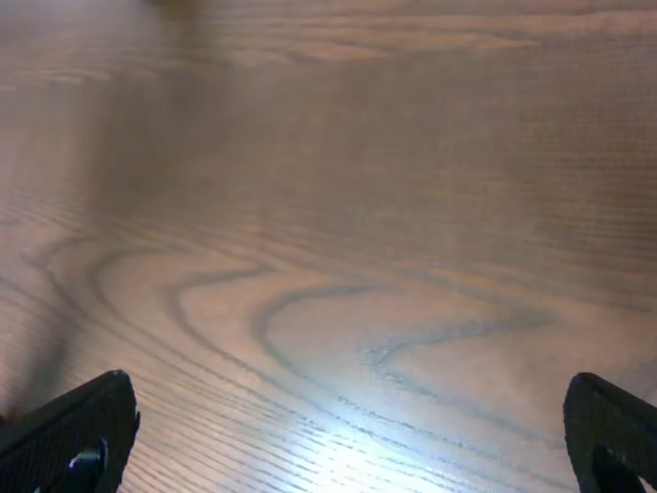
* **the point at (x=208, y=410) camera distance:** 0.33 meters
* **measured depth of the point at (x=203, y=122):** 0.42 meters
* **Euclidean the point at (x=208, y=410)–the point at (x=177, y=464):** 0.05 meters
* **measured depth of the point at (x=212, y=111):** 0.42 meters
* **less depth (the point at (x=236, y=273) vs the point at (x=539, y=107)):** The point at (x=539, y=107)
* **the point at (x=394, y=408) distance from lens:** 0.27 meters
* **true distance the point at (x=539, y=107) to the point at (x=394, y=408):** 0.21 meters
